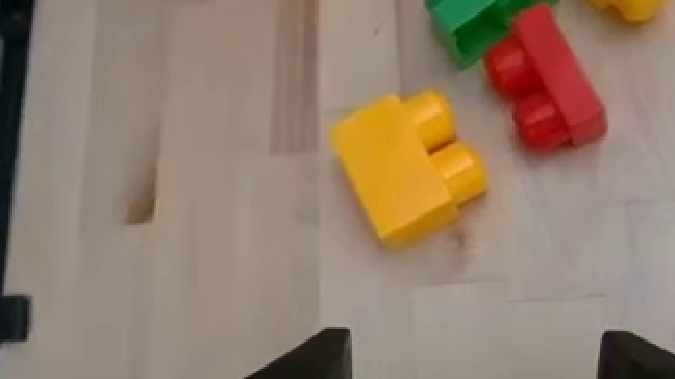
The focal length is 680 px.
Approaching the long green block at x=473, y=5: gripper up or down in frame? up
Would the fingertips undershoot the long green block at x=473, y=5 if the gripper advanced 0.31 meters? No
